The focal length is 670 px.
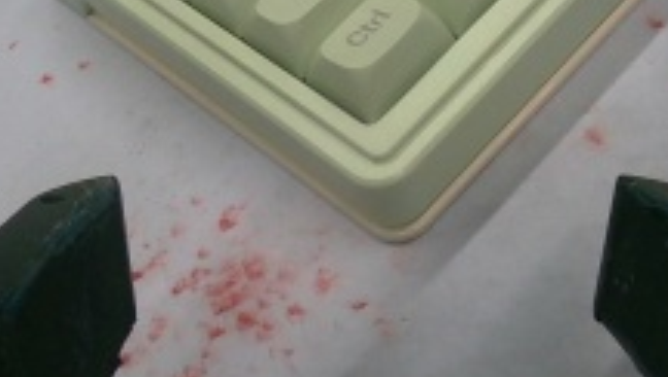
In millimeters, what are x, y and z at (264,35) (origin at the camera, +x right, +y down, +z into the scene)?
(-13, -29, 133)

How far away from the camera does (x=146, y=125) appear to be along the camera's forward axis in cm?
17.0

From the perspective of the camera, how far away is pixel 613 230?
0.098m

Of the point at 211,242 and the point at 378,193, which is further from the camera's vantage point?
the point at 211,242

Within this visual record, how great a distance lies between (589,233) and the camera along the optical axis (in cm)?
12.1

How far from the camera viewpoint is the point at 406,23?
121 millimetres

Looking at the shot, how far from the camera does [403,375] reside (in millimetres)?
117

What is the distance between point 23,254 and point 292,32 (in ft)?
0.221

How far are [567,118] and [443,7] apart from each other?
34 millimetres

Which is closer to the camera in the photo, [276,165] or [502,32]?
[502,32]

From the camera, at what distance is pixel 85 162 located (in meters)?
0.170

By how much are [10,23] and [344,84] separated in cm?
13.9

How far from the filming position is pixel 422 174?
120 mm

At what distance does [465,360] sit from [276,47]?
0.069 meters

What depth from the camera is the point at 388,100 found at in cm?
12.1

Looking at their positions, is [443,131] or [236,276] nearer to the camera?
[443,131]

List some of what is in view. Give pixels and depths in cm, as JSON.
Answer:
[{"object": "keyboard", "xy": [357, 38], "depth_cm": 12.2}]

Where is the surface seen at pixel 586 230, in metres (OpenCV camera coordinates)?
(0.046, 0.008, 0.121)
